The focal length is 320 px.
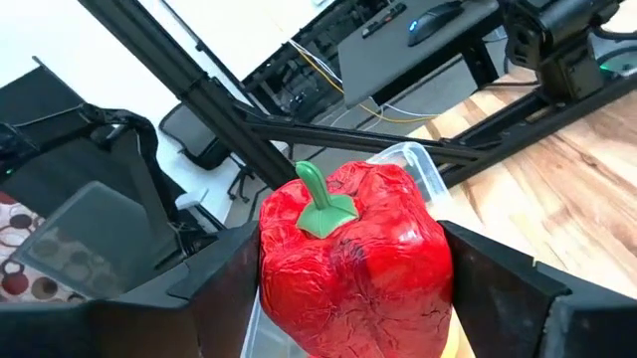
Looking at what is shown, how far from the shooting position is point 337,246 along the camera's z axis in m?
0.090

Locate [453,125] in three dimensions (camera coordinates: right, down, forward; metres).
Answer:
(0.212, -0.089, 0.528)

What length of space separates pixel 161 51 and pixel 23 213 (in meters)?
1.862

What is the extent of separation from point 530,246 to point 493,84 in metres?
0.324

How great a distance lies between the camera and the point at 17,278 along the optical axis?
4.830ft

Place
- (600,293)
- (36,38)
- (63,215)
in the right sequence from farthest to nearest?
1. (36,38)
2. (63,215)
3. (600,293)

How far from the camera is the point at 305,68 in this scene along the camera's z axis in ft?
10.212

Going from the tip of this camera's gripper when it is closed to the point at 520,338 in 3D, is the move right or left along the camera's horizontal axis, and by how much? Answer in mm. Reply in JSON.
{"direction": "right", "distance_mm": 30}

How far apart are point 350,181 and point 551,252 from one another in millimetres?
284

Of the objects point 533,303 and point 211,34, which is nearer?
point 533,303

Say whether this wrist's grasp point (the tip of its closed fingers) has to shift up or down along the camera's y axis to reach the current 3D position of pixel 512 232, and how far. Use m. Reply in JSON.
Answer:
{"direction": "down", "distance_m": 0.037}

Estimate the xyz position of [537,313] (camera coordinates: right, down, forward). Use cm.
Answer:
(4.1, 2.6, 6.2)

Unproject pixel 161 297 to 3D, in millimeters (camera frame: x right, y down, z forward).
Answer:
(-30, 22, 59)

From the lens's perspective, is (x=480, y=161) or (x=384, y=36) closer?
(x=480, y=161)

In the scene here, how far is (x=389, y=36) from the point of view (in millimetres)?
861

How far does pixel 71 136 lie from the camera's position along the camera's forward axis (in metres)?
0.499

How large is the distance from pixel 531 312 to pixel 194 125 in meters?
3.635

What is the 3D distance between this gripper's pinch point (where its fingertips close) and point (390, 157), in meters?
0.203

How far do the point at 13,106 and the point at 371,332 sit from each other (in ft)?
7.373

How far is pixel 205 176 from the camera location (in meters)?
3.243

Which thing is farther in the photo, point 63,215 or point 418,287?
point 63,215

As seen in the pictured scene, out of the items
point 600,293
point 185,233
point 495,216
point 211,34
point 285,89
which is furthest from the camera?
point 285,89

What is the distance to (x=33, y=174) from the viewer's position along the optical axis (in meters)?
1.550

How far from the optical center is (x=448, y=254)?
0.090 m

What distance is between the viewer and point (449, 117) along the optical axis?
21.66 inches

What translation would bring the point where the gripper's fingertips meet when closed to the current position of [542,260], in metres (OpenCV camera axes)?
(0.194, 0.057, 0.190)

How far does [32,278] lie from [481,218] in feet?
6.471
